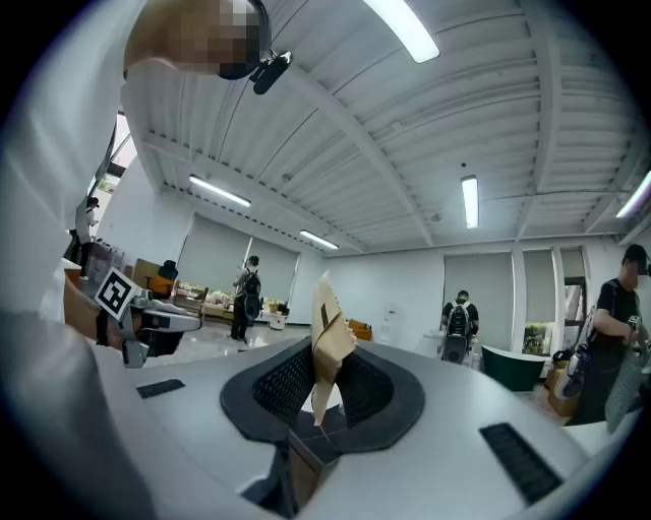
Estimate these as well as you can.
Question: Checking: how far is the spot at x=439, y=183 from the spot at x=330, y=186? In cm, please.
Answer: ~164.5 cm

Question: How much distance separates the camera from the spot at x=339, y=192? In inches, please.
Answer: ~95.8 in

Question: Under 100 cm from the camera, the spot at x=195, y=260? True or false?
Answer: false

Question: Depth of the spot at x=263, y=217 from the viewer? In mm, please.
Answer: ~3854 mm

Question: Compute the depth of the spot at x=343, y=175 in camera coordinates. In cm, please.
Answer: ~203.9 cm

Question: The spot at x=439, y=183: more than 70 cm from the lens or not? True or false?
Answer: true

